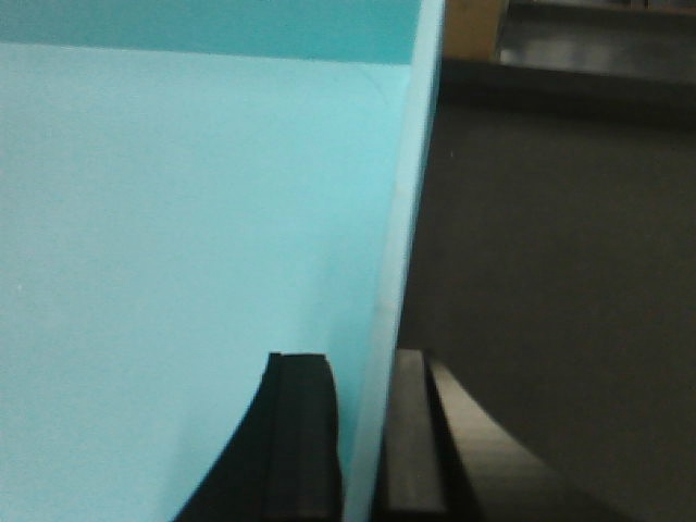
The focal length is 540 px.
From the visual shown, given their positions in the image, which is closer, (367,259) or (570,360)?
(367,259)

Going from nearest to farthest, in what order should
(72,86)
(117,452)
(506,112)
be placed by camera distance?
(117,452) < (72,86) < (506,112)

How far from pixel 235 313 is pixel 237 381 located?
0.078 ft

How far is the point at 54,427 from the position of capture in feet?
0.617

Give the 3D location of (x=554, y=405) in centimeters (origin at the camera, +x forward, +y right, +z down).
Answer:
(57.3, 21.6, 16.8)

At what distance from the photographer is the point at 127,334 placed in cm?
19.6

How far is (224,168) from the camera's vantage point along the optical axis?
20.8 cm

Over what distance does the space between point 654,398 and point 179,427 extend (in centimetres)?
52.4

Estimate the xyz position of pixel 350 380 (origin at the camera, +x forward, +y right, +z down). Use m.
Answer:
(0.180, 0.000, 0.045)

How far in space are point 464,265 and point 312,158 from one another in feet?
1.443

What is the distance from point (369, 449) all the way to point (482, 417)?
20 mm

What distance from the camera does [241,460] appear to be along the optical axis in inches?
3.20

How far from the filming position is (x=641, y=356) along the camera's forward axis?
0.547 metres

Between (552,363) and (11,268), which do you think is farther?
(552,363)

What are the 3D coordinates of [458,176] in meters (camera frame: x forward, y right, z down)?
(0.727, 0.147, -0.094)

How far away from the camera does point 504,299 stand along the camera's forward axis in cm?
58.4

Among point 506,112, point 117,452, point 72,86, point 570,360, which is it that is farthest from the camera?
point 506,112

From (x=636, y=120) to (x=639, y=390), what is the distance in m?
0.401

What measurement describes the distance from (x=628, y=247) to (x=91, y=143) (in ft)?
2.091

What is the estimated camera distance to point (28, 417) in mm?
191

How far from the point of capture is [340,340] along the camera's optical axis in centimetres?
18.8

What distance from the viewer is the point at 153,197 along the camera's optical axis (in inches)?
8.20
